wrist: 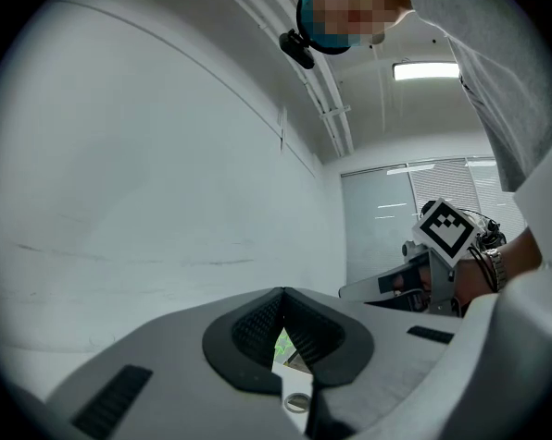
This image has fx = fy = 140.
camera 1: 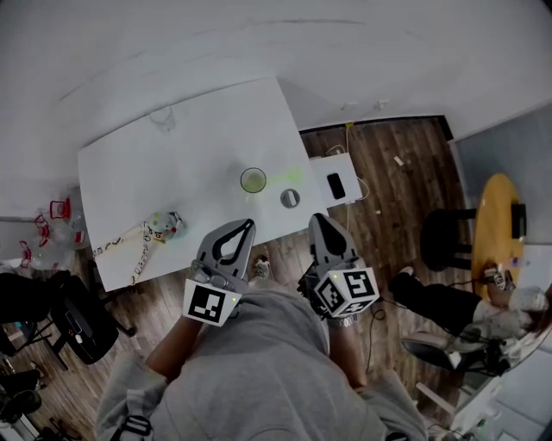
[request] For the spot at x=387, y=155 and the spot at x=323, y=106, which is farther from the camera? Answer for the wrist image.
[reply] The spot at x=387, y=155
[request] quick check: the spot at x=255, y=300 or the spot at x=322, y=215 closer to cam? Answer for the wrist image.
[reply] The spot at x=255, y=300
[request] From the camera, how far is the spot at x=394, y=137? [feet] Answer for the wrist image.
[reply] 5.1 ft
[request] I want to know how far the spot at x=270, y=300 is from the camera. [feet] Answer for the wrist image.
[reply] 0.3 ft
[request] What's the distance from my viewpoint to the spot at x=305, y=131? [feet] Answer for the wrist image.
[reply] 5.5 ft
